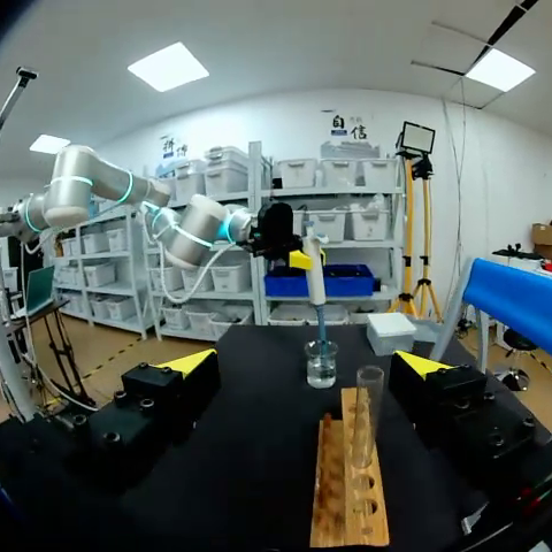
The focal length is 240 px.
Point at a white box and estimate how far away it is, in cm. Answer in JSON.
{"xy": [297, 171], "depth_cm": 176.2}
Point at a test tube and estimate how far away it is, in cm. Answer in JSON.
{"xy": [368, 396], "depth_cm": 16.3}
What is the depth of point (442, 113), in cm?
202.5
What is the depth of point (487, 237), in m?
2.214
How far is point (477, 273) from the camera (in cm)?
29.5
